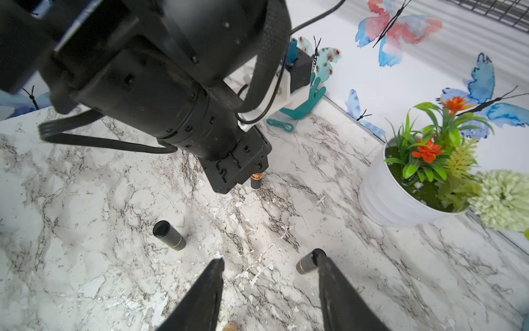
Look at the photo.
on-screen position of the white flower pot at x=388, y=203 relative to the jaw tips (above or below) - above
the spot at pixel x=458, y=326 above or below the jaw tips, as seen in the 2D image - below
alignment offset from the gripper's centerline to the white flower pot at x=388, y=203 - right by 18 cm, then down by 9 cm
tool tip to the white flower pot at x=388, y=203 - 26 cm
